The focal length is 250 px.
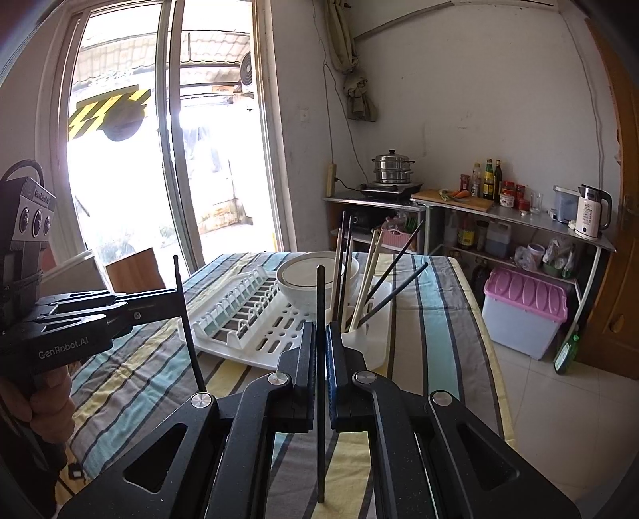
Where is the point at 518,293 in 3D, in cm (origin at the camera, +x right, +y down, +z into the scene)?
(107.1, 13.5, 98.2)

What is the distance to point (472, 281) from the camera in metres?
1.434

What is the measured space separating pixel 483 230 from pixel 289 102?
145.4 cm

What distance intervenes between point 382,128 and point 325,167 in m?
0.583

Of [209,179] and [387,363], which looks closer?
[387,363]

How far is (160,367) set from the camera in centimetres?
34.2

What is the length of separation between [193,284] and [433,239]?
129.4 centimetres

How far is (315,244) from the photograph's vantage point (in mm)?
1773

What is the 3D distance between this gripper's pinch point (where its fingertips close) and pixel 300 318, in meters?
0.327

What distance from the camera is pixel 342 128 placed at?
1594mm

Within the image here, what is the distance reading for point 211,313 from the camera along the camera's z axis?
44.2 centimetres

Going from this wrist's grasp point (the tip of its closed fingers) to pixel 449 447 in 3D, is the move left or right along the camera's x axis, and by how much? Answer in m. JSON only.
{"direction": "right", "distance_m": 0.034}

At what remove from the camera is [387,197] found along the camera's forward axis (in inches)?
54.17

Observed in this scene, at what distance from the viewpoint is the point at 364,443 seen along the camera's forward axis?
0.222 metres

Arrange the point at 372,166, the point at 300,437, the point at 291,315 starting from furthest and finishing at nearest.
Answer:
1. the point at 372,166
2. the point at 291,315
3. the point at 300,437

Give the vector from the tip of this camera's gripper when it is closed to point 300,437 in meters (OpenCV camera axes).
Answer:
(-0.021, 0.162, 0.109)

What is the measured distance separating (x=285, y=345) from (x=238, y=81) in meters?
3.475

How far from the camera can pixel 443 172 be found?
1.434m

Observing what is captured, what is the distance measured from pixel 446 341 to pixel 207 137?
9.781 ft

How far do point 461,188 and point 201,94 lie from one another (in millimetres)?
3106

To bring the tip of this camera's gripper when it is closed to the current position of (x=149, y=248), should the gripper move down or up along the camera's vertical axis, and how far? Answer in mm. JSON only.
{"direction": "up", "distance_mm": 138}

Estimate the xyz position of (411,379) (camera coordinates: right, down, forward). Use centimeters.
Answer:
(13.0, 15.4, 29.6)

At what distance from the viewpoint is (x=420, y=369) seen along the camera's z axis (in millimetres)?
310

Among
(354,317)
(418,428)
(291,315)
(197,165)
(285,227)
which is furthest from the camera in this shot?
(197,165)

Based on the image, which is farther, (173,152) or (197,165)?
(197,165)

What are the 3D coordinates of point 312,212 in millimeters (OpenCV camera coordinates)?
(-35, -382, 1670)

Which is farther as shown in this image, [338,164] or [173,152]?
[338,164]
